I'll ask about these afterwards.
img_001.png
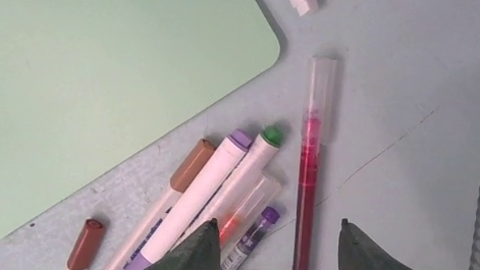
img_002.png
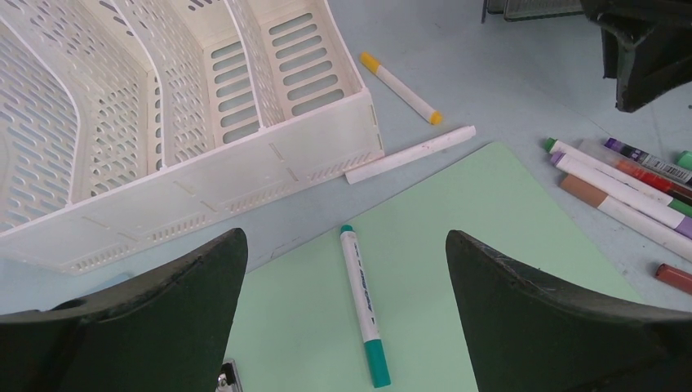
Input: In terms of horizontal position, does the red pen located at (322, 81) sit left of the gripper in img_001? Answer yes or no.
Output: no
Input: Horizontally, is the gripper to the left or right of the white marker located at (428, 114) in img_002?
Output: left
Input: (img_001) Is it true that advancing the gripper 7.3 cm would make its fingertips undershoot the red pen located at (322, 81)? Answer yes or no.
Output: yes
